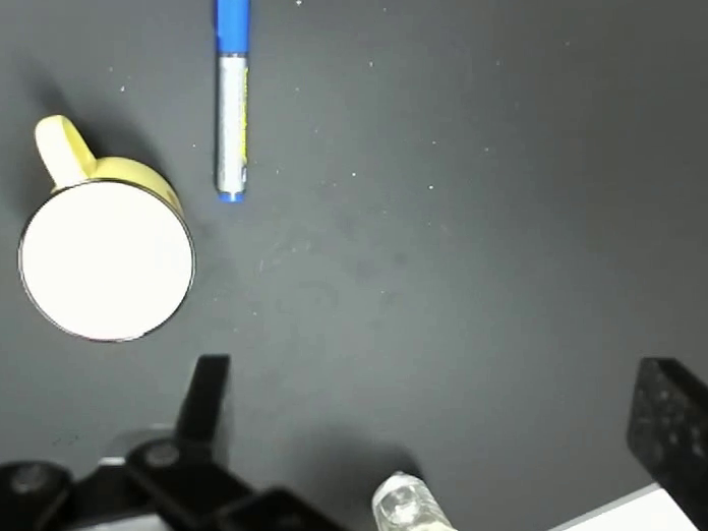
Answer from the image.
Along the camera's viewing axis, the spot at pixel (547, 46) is 513mm out.
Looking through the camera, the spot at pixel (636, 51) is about 529mm away.
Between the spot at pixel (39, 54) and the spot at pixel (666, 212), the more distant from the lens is the spot at pixel (666, 212).
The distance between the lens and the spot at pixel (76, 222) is 390mm.
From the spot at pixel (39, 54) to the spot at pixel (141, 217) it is 130mm.
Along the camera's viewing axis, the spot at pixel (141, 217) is 398mm out.
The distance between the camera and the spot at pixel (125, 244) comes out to 400mm.
